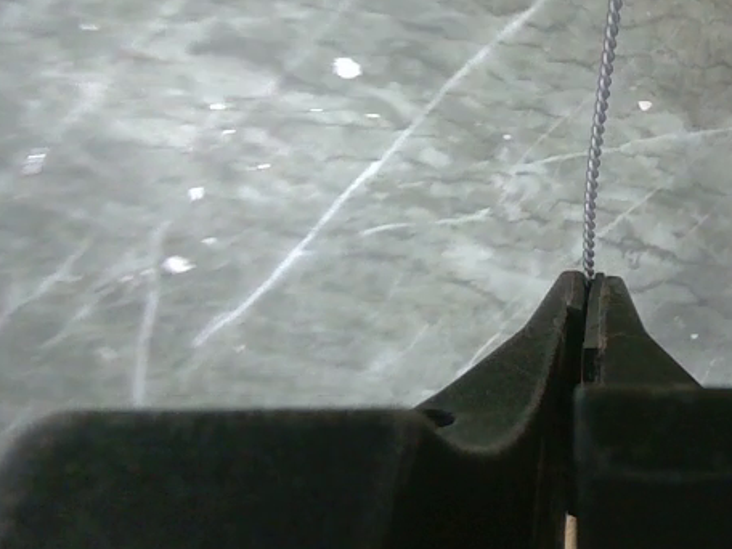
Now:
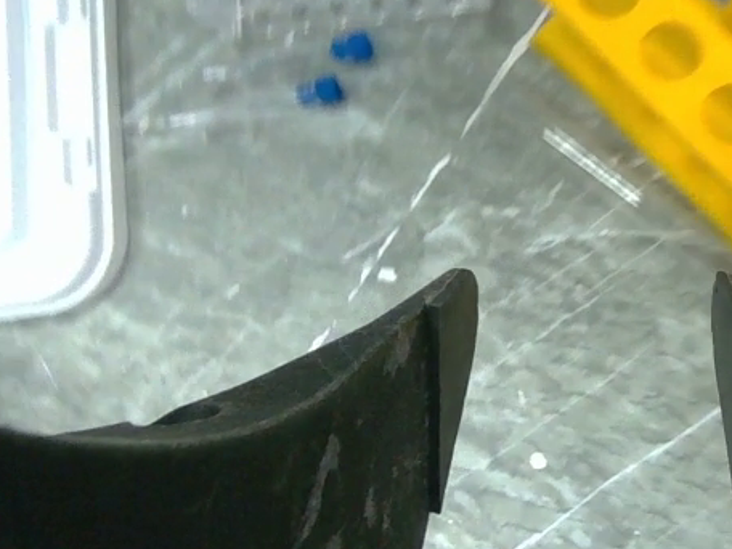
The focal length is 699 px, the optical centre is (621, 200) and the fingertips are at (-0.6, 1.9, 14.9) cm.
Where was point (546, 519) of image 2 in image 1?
[382, 142]
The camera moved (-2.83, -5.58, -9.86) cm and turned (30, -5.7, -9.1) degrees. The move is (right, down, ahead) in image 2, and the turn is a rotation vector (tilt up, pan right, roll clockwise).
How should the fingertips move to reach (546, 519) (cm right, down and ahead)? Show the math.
Match in image 1: (382, 142)
Lens distortion: small
Without the rotation = (382, 142) rotated by (-30, 5.7, 9.1) degrees = (424, 488)
Disparity in x = 424 - 546 = -122 px
Pixels from centre = 424 - 621 = -197 px
Depth = (focal length * move right - pixels from centre * move ahead) / disparity = (699 * (-2.83) - (-197) * (-9.86)) / (-122) = (-1978.17 - 1942.42) / (-122) = -3920.59 / (-122) = 32.1 cm
Right of the camera = (x - centre x) * depth / focal length = (546 - 621) * 32.1 / 699 = -3.4 cm
Down from the camera = (y - centre y) * depth / focal length = (519 - 200) * 32.1 / 699 = 14.6 cm
Offset = (right, down, depth) - fingertips = (-3.4, 14.6, 32.1) - (-0.6, 1.9, 14.9) = (-2.8, 12.7, 17.2) cm
Between the fingers? no
